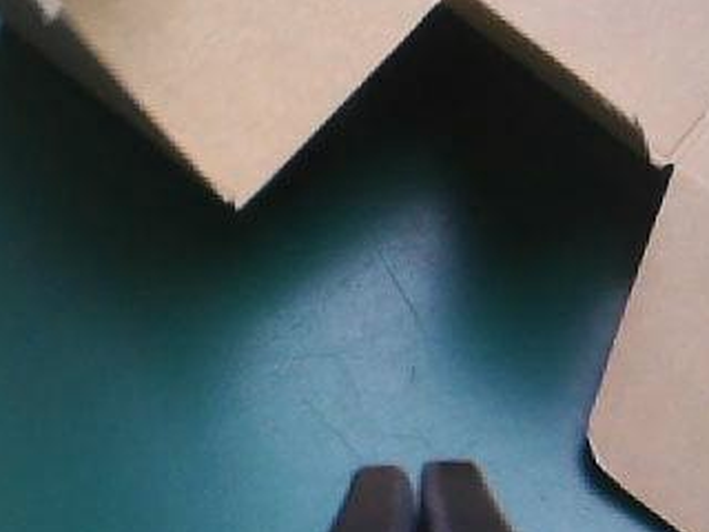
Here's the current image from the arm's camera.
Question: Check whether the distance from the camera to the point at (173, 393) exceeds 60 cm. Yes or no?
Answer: No

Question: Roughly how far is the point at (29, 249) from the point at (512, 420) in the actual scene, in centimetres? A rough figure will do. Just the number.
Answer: 19

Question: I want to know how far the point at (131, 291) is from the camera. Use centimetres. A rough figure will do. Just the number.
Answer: 40

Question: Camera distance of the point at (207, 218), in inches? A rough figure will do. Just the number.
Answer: 16

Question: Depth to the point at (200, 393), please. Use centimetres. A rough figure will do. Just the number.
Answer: 38

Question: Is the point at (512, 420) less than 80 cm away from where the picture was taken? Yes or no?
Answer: Yes

